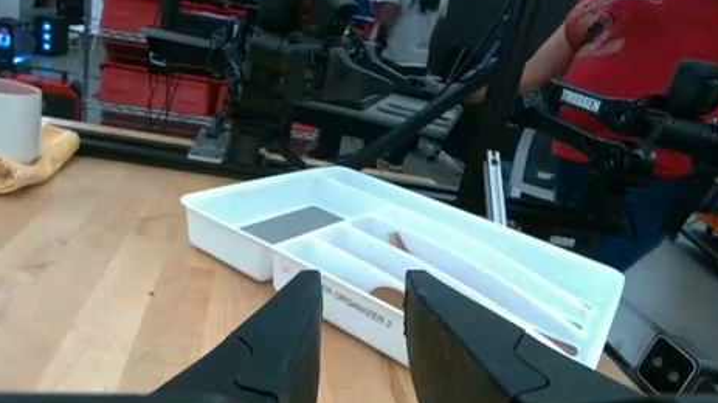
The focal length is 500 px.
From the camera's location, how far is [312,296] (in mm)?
89

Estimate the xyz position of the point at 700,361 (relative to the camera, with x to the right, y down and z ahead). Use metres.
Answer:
(0.264, 0.125, 0.407)

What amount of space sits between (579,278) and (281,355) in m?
0.59

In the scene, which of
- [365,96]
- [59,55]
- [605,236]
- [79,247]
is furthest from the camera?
[59,55]

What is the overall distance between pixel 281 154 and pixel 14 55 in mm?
3953

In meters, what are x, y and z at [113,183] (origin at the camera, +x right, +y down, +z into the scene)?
(-0.299, -0.022, 0.588)

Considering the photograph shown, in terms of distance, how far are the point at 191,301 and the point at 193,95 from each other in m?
2.50

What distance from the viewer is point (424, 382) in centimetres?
9.2

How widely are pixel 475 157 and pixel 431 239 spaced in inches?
11.28

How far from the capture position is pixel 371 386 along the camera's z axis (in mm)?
360

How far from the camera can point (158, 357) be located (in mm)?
334

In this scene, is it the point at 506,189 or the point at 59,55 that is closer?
the point at 506,189

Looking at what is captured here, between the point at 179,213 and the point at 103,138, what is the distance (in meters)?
0.29

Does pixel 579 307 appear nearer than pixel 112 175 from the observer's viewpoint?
Yes

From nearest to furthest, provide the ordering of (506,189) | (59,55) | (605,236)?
(506,189) → (605,236) → (59,55)

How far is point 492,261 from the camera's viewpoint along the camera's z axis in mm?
591

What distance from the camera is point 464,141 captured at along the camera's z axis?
0.84 m

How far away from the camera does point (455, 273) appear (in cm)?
54.7

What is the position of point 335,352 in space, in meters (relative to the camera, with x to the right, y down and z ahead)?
(-0.019, 0.117, 0.387)

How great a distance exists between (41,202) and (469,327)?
1.798 feet

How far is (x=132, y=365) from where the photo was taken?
0.32 m

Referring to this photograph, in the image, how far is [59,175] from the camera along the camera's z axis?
1.878ft

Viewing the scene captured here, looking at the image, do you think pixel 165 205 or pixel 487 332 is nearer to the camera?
pixel 487 332
